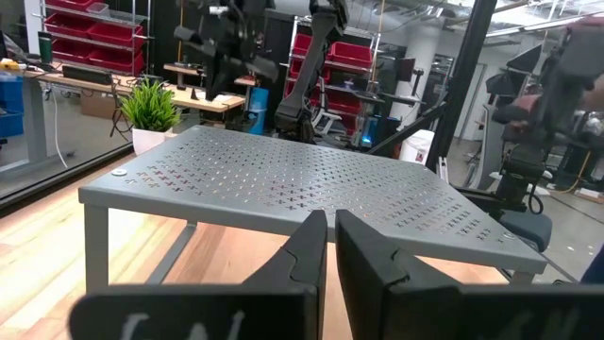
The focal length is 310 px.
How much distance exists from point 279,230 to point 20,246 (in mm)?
348

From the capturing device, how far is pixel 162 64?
3570mm

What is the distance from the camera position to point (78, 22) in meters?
3.524

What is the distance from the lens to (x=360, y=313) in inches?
3.05

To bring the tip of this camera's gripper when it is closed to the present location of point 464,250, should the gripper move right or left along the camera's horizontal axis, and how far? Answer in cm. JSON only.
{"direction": "right", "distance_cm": 10.0}

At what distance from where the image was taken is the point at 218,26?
48.1 centimetres

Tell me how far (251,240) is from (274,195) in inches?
9.29

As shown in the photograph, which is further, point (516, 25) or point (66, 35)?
point (516, 25)

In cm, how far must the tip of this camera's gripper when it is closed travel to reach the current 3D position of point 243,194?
12.7

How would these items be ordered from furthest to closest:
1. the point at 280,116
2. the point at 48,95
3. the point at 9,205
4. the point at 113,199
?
the point at 48,95 > the point at 280,116 > the point at 9,205 > the point at 113,199

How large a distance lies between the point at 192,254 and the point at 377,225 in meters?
0.271

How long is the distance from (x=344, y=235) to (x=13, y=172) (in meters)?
3.026

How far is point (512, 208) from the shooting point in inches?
32.60

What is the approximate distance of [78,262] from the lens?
34.2 centimetres

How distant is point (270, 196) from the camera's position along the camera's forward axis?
23.0 cm

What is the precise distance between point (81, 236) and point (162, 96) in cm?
35.0

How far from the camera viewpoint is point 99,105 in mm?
3506

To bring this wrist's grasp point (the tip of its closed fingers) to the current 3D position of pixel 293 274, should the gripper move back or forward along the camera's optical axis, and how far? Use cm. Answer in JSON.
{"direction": "back", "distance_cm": 4.7}

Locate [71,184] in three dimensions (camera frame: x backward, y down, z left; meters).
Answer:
(-0.509, 0.019, 0.393)

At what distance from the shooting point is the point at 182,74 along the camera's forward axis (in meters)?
3.037

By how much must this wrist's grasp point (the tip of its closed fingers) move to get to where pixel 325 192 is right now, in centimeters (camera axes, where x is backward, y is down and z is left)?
(-15.0, -0.3, -0.7)

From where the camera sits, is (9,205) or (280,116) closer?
(9,205)

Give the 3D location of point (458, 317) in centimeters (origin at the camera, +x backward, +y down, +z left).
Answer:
(-3.7, 1.8, -1.9)

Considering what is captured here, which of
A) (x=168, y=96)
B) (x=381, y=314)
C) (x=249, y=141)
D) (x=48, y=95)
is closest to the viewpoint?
(x=381, y=314)

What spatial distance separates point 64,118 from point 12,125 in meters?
0.916

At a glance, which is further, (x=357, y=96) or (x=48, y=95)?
(x=357, y=96)

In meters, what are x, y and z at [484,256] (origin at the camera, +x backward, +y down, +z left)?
(-0.210, 0.058, -0.125)
